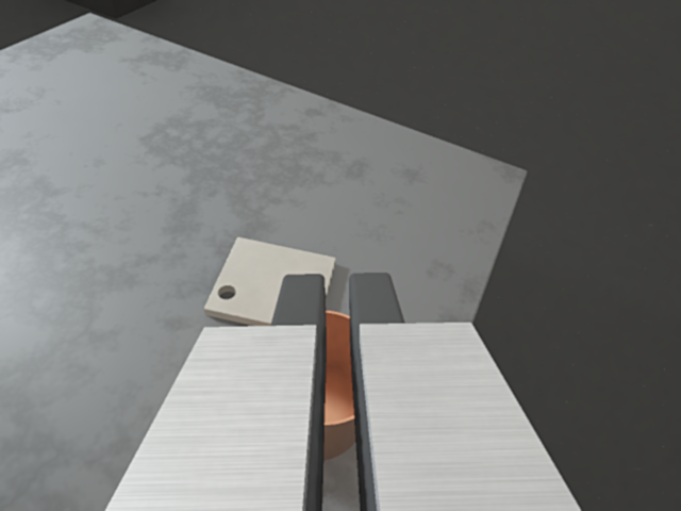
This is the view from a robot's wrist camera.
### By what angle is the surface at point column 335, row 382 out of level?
Approximately 0°

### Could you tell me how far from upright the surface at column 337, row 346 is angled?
Approximately 2°

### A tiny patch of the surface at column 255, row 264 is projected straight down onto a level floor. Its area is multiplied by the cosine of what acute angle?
Approximately 0°

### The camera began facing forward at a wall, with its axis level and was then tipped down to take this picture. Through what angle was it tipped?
Approximately 49°

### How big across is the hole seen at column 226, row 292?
Approximately 18 mm

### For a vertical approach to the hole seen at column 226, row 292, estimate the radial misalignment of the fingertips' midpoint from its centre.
Approximately 213 mm

